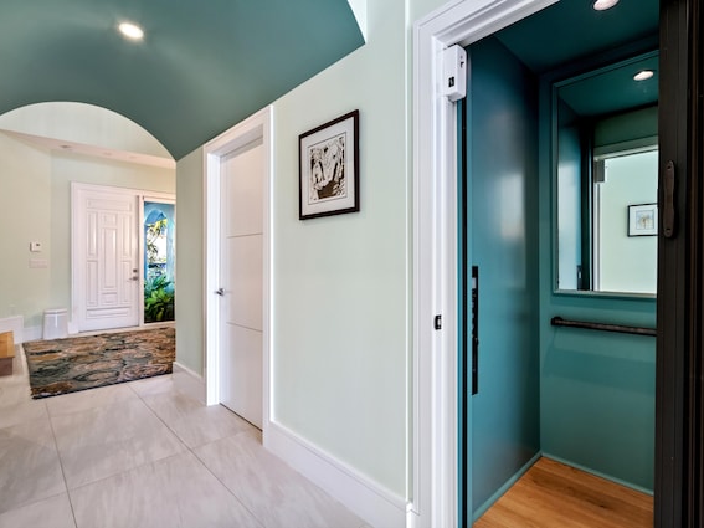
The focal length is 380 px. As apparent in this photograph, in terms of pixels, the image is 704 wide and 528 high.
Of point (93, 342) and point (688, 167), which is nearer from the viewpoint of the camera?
point (688, 167)

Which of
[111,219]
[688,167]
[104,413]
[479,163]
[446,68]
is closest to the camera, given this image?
[688,167]

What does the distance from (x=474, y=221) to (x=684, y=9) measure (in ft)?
2.97

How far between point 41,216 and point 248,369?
497 centimetres

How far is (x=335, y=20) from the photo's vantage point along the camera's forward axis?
1.66 metres

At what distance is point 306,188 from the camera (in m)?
1.98

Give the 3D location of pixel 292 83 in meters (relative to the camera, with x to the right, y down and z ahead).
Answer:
(-0.32, -0.98, 2.07)

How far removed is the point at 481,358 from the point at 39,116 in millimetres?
6225

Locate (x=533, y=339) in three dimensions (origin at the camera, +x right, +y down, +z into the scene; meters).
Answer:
(1.04, 0.43, 2.17)

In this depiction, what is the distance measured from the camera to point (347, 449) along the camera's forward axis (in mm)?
1777

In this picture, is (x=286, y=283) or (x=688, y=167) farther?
(x=286, y=283)

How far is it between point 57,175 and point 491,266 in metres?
6.61

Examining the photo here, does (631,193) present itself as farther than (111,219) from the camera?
No

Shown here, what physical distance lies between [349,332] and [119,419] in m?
2.08

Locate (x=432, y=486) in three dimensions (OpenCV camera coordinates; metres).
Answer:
(0.30, 0.82, 1.40)

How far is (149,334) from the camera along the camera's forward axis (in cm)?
579

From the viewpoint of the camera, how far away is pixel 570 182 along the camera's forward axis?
2.17m

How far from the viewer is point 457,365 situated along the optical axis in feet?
4.73

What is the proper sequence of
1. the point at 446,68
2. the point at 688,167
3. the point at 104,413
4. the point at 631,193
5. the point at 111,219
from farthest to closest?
the point at 111,219, the point at 104,413, the point at 631,193, the point at 446,68, the point at 688,167

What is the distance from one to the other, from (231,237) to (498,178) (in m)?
1.98

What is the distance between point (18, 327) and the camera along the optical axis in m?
5.33

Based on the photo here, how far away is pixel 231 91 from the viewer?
94.2 inches

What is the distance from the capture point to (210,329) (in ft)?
9.97
